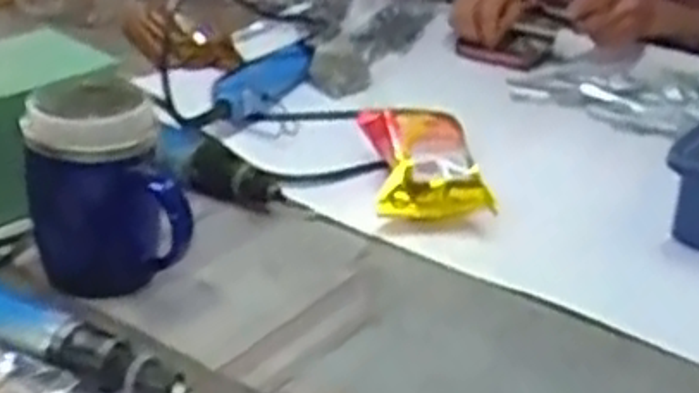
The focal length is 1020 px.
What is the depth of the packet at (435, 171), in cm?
82.4
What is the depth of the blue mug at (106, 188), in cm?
66.1
